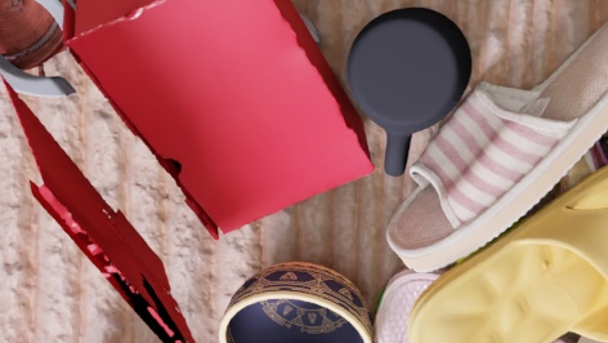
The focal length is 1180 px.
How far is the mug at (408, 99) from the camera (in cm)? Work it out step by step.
Endpoints: (400, 8), (400, 175)
Actual size ≈ 11.9 cm
Apparent size = 175 - 8 = 167 px
Distance = focal length · actual size / apparent size = 1180 · 11.9 / 167 = 84.1 cm
